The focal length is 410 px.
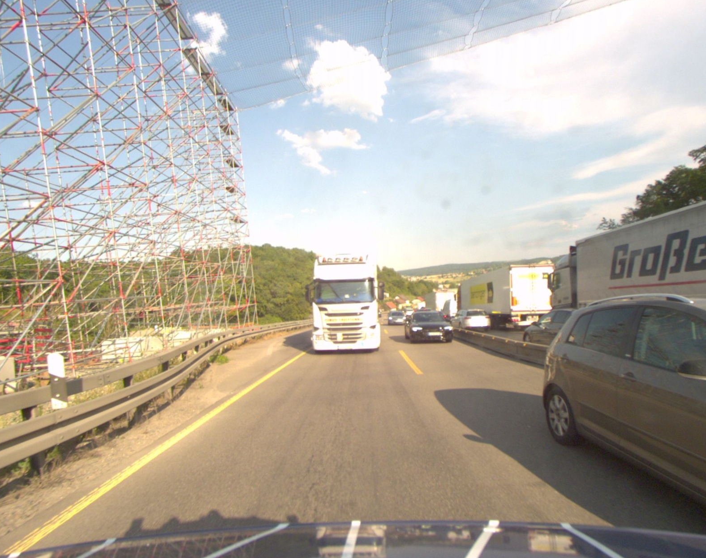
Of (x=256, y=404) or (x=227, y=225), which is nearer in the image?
(x=256, y=404)

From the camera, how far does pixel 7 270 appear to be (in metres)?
14.9

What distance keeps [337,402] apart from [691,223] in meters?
10.3

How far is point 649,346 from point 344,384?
6200mm

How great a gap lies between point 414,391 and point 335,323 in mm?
6487

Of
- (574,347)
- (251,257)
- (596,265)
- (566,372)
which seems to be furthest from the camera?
(251,257)

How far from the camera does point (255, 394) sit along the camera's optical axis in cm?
829

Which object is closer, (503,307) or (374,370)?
(374,370)

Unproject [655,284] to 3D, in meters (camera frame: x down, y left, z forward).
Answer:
(0.18, -8.80, 11.84)

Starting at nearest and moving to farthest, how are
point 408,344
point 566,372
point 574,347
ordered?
point 566,372 → point 574,347 → point 408,344

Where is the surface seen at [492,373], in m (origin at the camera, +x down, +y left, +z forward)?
(2.37, -3.49, 10.02)

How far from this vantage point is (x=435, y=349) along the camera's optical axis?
1620cm

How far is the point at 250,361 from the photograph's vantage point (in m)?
14.1

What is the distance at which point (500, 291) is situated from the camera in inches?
1015

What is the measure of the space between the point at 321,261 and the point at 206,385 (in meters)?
6.52

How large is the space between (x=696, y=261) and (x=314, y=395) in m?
10.3

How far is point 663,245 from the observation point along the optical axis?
11676mm

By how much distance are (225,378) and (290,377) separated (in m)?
1.68

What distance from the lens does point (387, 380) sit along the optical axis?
9.60 meters

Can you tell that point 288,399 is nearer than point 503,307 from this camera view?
Yes

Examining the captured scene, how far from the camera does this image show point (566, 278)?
1738 centimetres

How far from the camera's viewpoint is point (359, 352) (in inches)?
628

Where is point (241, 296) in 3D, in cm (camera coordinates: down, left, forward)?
(122, 751, 2749)
